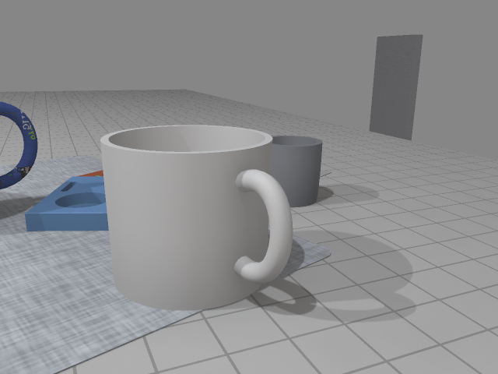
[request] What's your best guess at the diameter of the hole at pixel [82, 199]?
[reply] 3.8 centimetres.
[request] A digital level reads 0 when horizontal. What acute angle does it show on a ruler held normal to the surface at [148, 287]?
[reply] 1°.
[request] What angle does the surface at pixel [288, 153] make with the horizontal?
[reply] 90°.
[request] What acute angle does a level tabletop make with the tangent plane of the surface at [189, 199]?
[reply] 89°.
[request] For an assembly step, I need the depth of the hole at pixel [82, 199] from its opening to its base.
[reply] 0.9 centimetres.
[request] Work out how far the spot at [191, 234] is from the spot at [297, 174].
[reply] 17.4 centimetres.
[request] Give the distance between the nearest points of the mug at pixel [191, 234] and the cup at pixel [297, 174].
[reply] 8.9 centimetres.
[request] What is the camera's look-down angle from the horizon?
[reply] 16°.
